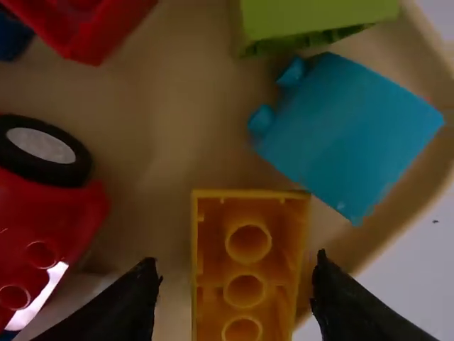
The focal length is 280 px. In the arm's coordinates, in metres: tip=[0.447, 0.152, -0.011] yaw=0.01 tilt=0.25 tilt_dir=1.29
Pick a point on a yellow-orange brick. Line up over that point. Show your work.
Yellow-orange brick: pixel (244, 270)
Where the gripper would land: (234, 273)
Error right in the picture: about 0.002 m
Error up in the picture: about 0.009 m
Picture right, in the arm's axes = (cos(yaw), sin(yaw)) = (cos(0.01), sin(0.01)) = (1.000, 0.010)
Picture up, in the arm's axes = (-sin(yaw), cos(yaw)) = (-0.010, 1.000)
Move = error right * picture right + error up * picture up = 0.002 * (1.000, 0.010) + 0.009 * (-0.010, 1.000) = (0.002, 0.009) m
Goal = tip + move = (0.447, 0.152) + (0.002, 0.009) = (0.449, 0.161) m
Distance to move = sqrt(0.002^2 + 0.009^2) = 0.009 m
Lined up before moving (within 0.02 m)? 0.009 < 0.02, so yes
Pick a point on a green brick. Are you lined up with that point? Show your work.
Green brick: pixel (312, 18)
Where the gripper would land: (234, 273)
Error right in the picture: about 0.015 m
Error up in the picture: about 0.073 m
Picture right, in the arm's axes = (cos(yaw), sin(yaw)) = (cos(0.01), sin(0.01)) = (1.000, 0.010)
Picture up, in the arm's axes = (-sin(yaw), cos(yaw)) = (-0.010, 1.000)
Move = error right * picture right + error up * picture up = 0.015 * (1.000, 0.010) + 0.073 * (-0.010, 1.000) = (0.014, 0.073) m
Goal = tip + move = (0.447, 0.152) + (0.014, 0.073) = (0.461, 0.225) m
Distance to move = sqrt(0.014^2 + 0.073^2) = 0.074 m
Lined up (within 0.02 m)? 0.074 >= 0.02, so no
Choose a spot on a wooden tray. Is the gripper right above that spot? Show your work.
Wooden tray: pixel (163, 91)
Where the gripper would land: (234, 273)
Error right in the picture: about -0.021 m
Error up in the picture: about 0.060 m
Picture right, in the arm's axes = (cos(yaw), sin(yaw)) = (cos(0.01), sin(0.01)) = (1.000, 0.010)
Picture up, in the arm's axes = (-sin(yaw), cos(yaw)) = (-0.010, 1.000)
Move = error right * picture right + error up * picture up = -0.021 * (1.000, 0.010) + 0.060 * (-0.010, 1.000) = (-0.022, 0.060) m
Goal = tip + move = (0.447, 0.152) + (-0.022, 0.060) = (0.425, 0.212) m
Distance to move = sqrt((-0.022)^2 + 0.060^2) = 0.064 m
Lined up (within 0.02 m)? 0.064 >= 0.02, so no
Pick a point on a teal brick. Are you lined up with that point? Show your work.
Teal brick: pixel (351, 131)
Where the gripper would land: (234, 273)
Error right in the picture: about 0.027 m
Error up in the picture: about 0.049 m
Picture right, in the arm's axes = (cos(yaw), sin(yaw)) = (cos(0.01), sin(0.01)) = (1.000, 0.010)
Picture up, in the arm's axes = (-sin(yaw), cos(yaw)) = (-0.010, 1.000)
Move = error right * picture right + error up * picture up = 0.027 * (1.000, 0.010) + 0.049 * (-0.010, 1.000) = (0.027, 0.049) m
Goal = tip + move = (0.447, 0.152) + (0.027, 0.049) = (0.474, 0.201) m
Distance to move = sqrt(0.027^2 + 0.049^2) = 0.056 m
Lined up (within 0.02 m)? 0.056 >= 0.02, so no
